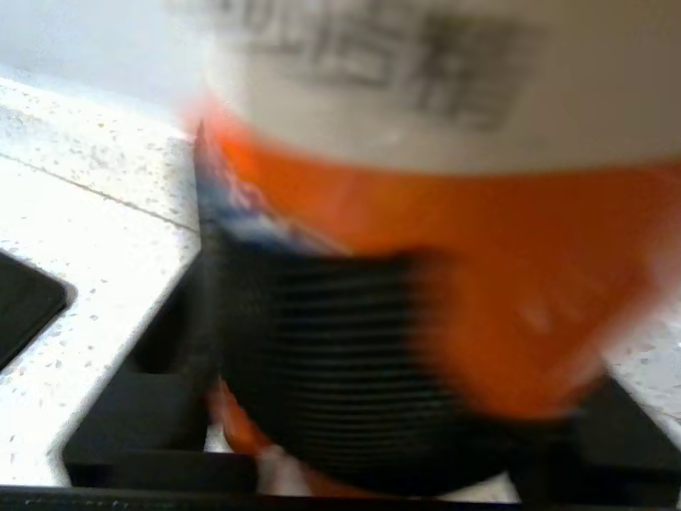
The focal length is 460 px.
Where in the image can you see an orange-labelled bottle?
(462, 234)

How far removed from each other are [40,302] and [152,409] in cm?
13.7

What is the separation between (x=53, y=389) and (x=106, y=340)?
25 millimetres

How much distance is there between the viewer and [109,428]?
75 millimetres

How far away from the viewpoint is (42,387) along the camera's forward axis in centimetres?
16.1

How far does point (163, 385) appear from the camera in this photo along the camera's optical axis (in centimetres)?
8.4

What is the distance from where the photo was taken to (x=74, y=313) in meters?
0.183

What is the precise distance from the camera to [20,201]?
0.225m

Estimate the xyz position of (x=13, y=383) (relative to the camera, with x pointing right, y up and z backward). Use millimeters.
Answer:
(-121, -47, -161)

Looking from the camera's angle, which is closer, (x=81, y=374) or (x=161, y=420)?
(x=161, y=420)

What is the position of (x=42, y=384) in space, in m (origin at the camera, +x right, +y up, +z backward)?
(-0.110, -0.048, -0.161)

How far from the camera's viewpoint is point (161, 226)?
218 mm

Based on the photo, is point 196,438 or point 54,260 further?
point 54,260

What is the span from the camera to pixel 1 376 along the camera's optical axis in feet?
0.533

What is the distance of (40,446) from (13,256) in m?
0.098

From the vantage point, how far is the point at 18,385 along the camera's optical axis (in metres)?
0.160

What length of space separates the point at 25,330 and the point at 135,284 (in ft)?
0.148
